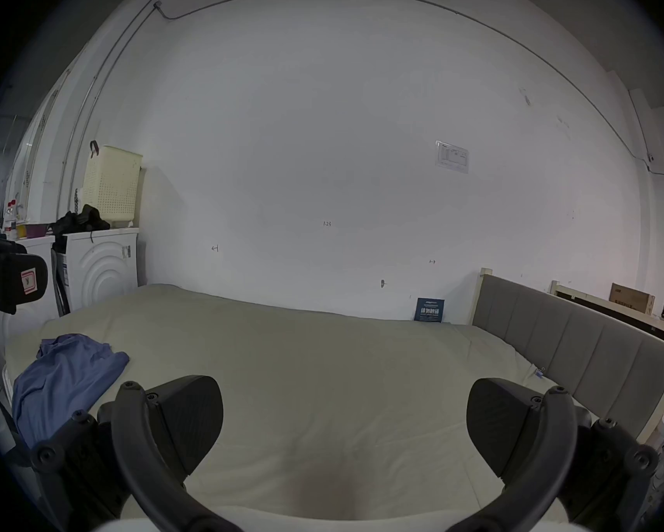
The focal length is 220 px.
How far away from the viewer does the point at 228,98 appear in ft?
3.47

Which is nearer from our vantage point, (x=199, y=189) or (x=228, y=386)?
(x=228, y=386)

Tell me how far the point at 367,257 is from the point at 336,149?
61.6cm

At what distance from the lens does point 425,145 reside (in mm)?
1076

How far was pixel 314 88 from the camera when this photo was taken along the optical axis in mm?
1043

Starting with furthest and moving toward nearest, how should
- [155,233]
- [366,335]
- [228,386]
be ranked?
[155,233] > [366,335] > [228,386]

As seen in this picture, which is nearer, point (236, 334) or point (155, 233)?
point (236, 334)

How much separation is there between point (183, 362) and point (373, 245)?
100.7 centimetres

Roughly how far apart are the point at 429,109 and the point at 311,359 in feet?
4.79

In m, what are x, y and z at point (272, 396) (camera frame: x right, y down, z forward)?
(-0.154, 0.324, 0.479)

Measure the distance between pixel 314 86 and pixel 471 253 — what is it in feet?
4.53

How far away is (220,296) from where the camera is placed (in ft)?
3.98

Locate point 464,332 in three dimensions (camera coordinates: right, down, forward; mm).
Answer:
(677, 341, 966)

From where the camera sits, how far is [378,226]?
3.783 ft

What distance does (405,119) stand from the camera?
1.06 m

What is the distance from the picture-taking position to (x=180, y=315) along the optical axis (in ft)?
2.71

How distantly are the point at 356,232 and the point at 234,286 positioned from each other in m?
0.77

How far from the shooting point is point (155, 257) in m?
1.22

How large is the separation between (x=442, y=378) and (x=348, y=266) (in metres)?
0.74

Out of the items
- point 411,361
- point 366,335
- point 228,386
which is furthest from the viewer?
point 366,335

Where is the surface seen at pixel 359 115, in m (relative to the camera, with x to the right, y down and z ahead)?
(0.142, -0.854, 1.065)

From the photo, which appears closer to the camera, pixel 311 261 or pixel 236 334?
pixel 236 334

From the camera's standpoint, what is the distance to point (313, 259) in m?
1.19
